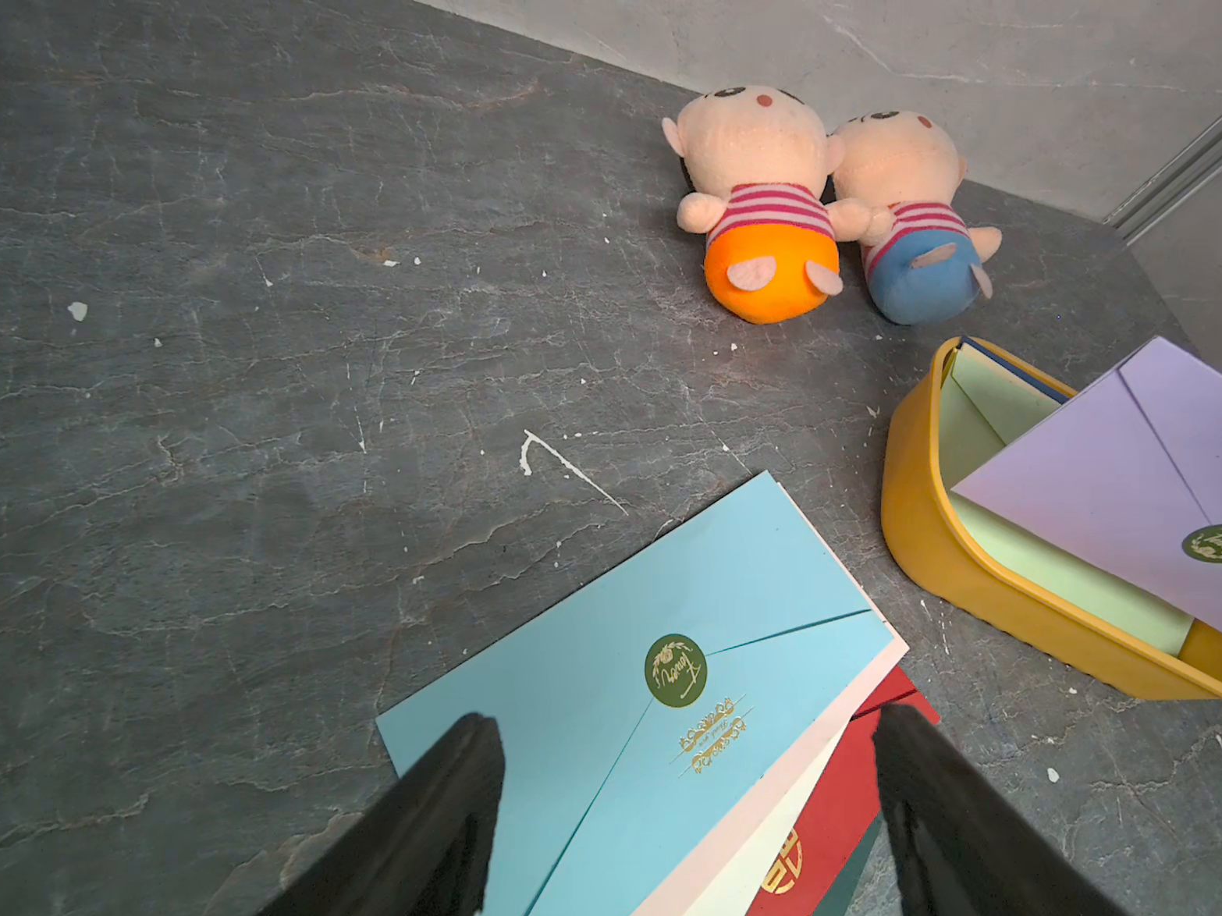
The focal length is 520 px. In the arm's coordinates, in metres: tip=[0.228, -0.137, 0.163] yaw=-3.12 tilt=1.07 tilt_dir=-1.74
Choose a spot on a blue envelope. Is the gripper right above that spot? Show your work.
Blue envelope: at (590, 690)
Where the gripper would land: (565, 780)
Error right in the image ≈ 0.007 m
Error up in the image ≈ 0.032 m
Image right, in the arm's axes = (cos(yaw), sin(yaw)) = (cos(-3.12), sin(-3.12)) = (-1.000, -0.022)
Image up, in the arm's axes = (-sin(yaw), cos(yaw)) = (0.022, -1.000)
Move = error right × image right + error up × image up = 0.007 × (-1.000, -0.022) + 0.032 × (0.022, -1.000) = (-0.006, -0.032) m
Goal = tip + move = (0.228, -0.137) + (-0.006, -0.032) = (0.222, -0.169) m
Distance to move = √((-0.006)² + (-0.032)²) = 0.033 m
Lined up (within 0.02 m)? 0.033 ≥ 0.02, so no
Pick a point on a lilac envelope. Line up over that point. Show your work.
Lilac envelope: at (1141, 486)
Where the gripper would land: (565, 780)
Error right in the image ≈ 0.243 m
Error up in the image ≈ 0.112 m
Image right, in the arm's axes = (cos(yaw), sin(yaw)) = (cos(-3.12), sin(-3.12)) = (-1.000, -0.022)
Image up, in the arm's axes = (-sin(yaw), cos(yaw)) = (0.022, -1.000)
Move = error right × image right + error up × image up = 0.243 × (-1.000, -0.022) + 0.112 × (0.022, -1.000) = (-0.241, -0.117) m
Goal = tip + move = (0.228, -0.137) + (-0.241, -0.117) = (-0.013, -0.254) m
Distance to move = √((-0.241)² + (-0.117)²) = 0.268 m
Lined up before the move (within 0.02 m)? 0.268 ≥ 0.02, so no
